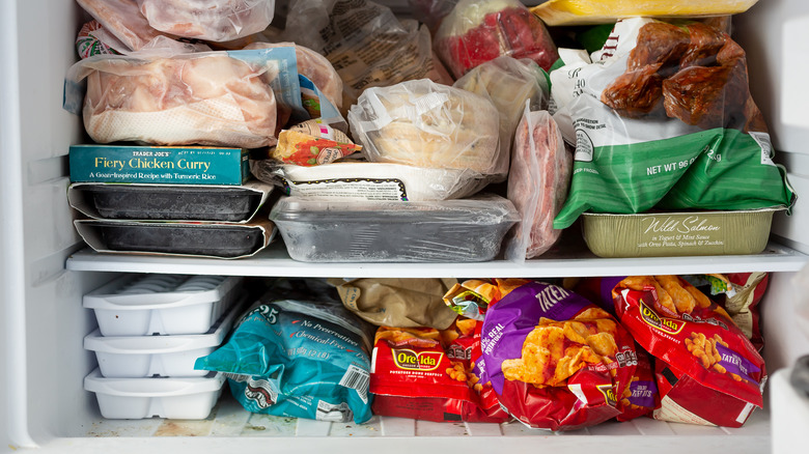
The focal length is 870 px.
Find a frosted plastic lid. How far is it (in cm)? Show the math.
Pixel: (396, 209)
Edges: (272, 209), (514, 209)
Size in the image = 514 - 272 = 242 px
Actual size: about 21.9 cm
Depth = focal length * actual size / size in the image = 870 * 21.9 / 242 = 78.7 cm
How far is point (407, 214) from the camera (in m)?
0.782
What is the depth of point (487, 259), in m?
0.809
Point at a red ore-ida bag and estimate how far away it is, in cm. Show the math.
Pixel: (557, 359)
Edges: (491, 309), (621, 406)
Size in the image = sqrt((621 - 491)^2 + (406 - 309)^2) = 162 px
Actual size: about 14.9 cm
Depth = focal length * actual size / size in the image = 870 * 14.9 / 162 = 80.0 cm
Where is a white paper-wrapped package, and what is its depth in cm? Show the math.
Pixel: (368, 180)
Edges: (250, 170), (484, 185)
Size in the image = sqrt((484 - 250)^2 + (185 - 170)^2) = 234 px
Actual size: about 21.5 cm
Depth = focal length * actual size / size in the image = 870 * 21.5 / 234 = 79.9 cm
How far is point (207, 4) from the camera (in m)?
0.775
